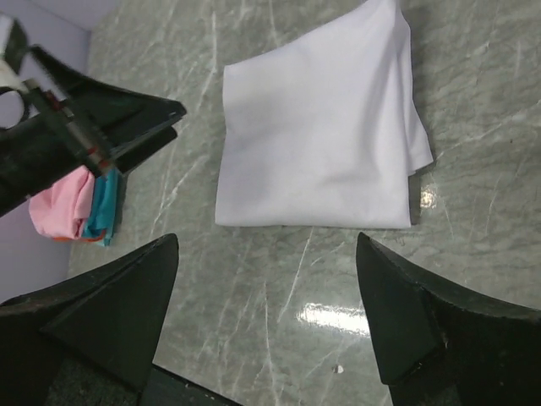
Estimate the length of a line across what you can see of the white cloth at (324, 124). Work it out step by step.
Real span ≈ 20.0 cm
Edge pixels: (323, 225), (326, 25)
Span in the image = √((326 − 323)² + (225 − 25)²) = 200 px
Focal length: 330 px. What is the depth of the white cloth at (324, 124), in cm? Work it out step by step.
Depth = focal length × real span ÷ span in the image = 330 × 20.0 ÷ 200 = 33.0 cm
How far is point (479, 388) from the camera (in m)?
0.061
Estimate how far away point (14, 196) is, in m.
0.277
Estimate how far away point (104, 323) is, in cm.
8.6
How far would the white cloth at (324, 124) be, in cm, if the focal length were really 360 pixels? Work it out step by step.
Depth = focal length × real span ÷ span in the image = 360 × 20.0 ÷ 200 = 36.0 cm
